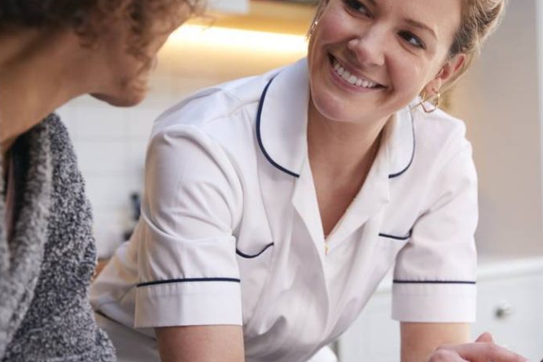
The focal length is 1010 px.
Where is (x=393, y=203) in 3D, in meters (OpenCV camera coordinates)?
(0.18, 0.03, 1.53)

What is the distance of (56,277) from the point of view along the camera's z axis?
1.02 metres

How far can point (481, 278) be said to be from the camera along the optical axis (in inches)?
126

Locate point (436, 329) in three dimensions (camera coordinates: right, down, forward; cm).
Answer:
(24, 22, 150)

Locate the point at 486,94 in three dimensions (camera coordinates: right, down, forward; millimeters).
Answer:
(800, -321, 3745)

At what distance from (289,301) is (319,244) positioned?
0.31 feet

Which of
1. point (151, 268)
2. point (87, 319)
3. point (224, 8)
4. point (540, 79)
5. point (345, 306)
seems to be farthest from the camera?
point (540, 79)

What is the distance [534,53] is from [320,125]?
2285 millimetres

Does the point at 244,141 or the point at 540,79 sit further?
the point at 540,79

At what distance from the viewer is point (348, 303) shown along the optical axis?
1.53 m

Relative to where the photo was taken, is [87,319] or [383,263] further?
[383,263]

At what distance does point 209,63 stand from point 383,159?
78.7 inches

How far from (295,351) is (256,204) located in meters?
0.26

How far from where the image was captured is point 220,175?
1333 millimetres

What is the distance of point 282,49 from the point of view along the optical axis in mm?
3621

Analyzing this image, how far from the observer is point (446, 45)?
148cm

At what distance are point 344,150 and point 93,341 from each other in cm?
58

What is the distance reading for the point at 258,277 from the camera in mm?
1427

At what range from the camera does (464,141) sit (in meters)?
1.62

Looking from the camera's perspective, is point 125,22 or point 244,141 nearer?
point 125,22

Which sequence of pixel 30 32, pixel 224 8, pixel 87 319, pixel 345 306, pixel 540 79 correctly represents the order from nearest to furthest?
pixel 30 32, pixel 87 319, pixel 345 306, pixel 224 8, pixel 540 79

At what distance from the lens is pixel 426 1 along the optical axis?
55.1 inches

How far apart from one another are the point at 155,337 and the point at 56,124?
1.82 ft
